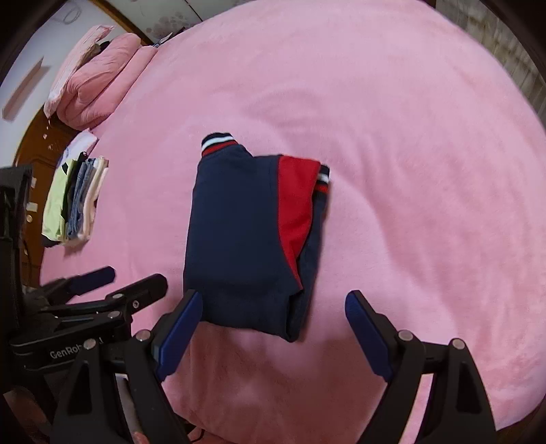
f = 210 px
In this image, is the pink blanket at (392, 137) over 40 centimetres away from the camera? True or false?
False.
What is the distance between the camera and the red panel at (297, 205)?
About 19.6 centimetres.
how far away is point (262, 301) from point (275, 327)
About 2.9 centimetres.
